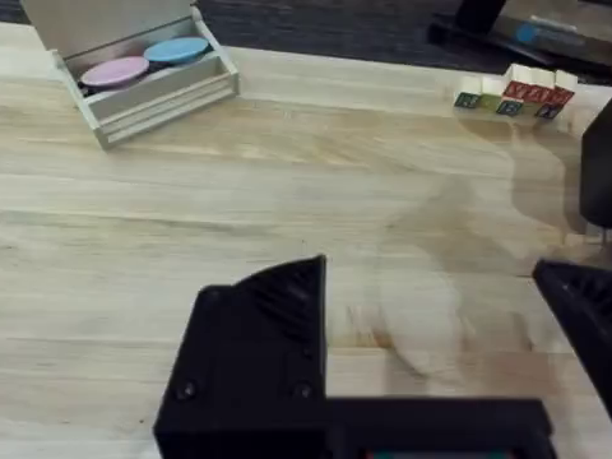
Q1. how far is pixel column 291, row 41 from pixel column 395, row 274 in real life
A1. Close to 66 inches.

Q2. how far is pixel column 545, row 82 from pixel column 515, row 228 in real life
A2. Close to 8 inches.

Q3. how far is pixel column 143, row 188 from pixel column 209, row 263 in real life
A3. Close to 5 inches.

Q4. Find which of pixel column 209, row 263 and pixel column 291, row 41 lies farther from the camera.
A4. That's pixel column 291, row 41.

Q5. Checking: how far is pixel column 143, row 188 from my camera right now?
A5. That's 22 inches.

